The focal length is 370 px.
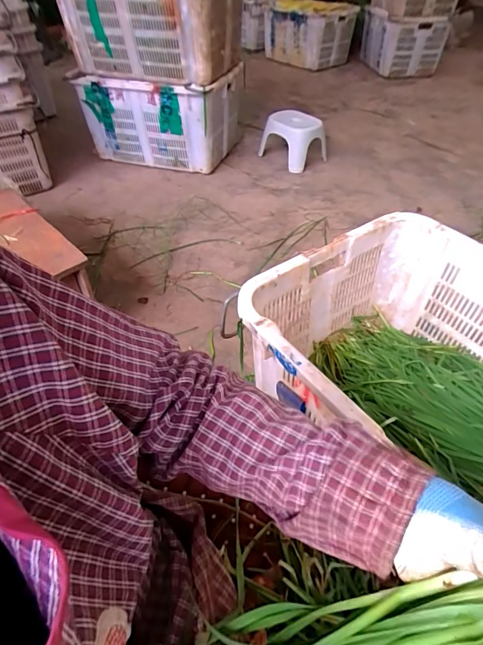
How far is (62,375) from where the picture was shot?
20.9 centimetres

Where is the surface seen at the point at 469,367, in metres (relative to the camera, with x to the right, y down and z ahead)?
(0.455, 0.089, 0.742)

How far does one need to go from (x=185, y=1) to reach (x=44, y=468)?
1.29 m

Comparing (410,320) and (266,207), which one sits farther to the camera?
(266,207)

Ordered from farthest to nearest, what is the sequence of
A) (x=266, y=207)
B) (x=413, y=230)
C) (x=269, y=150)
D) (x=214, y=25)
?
1. (x=269, y=150)
2. (x=266, y=207)
3. (x=214, y=25)
4. (x=413, y=230)

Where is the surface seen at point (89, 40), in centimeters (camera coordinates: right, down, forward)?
(-51.2, -94.9, 125.2)

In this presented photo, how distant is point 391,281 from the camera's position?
872mm

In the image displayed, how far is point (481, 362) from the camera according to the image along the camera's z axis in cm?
76.8

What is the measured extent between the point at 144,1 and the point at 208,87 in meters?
0.29

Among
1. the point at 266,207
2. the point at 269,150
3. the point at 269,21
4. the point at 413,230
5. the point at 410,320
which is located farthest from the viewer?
the point at 269,21

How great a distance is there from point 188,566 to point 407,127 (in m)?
2.38

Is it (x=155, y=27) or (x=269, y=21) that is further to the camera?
(x=269, y=21)

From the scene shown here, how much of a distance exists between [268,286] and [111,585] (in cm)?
47.4

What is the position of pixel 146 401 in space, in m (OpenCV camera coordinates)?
(-0.078, 0.065, 0.306)

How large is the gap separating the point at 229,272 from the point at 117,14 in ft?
2.81

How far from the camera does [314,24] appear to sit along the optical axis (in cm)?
228.2

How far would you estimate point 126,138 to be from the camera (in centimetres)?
152.2

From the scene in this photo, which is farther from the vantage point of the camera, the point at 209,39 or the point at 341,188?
the point at 341,188

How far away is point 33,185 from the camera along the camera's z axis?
4.640 feet

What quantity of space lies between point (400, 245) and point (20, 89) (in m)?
1.30

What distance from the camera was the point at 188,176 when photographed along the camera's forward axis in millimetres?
1598

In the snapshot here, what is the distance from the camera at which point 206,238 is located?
132.4 cm

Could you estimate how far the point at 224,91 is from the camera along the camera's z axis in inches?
53.55
